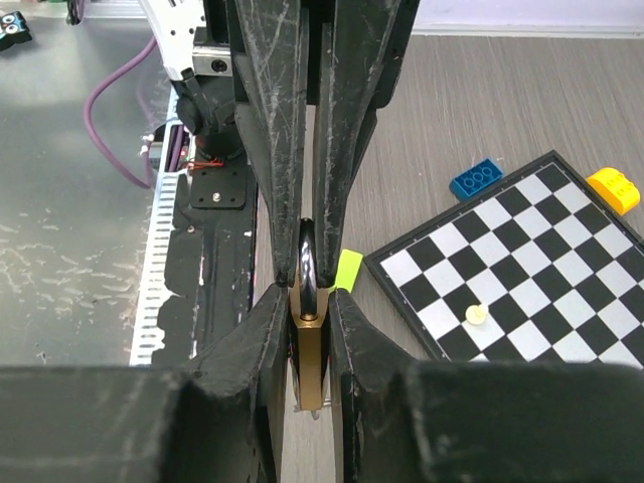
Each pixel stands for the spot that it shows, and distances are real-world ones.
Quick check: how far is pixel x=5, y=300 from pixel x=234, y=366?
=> Approx. 21.4 in
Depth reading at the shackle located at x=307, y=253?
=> Approx. 4.8 in
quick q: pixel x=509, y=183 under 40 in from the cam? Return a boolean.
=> True
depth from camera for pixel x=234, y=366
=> Approx. 3.0 in
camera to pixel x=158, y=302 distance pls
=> Approx. 19.7 in
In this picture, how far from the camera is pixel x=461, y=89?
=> Approx. 26.0 in
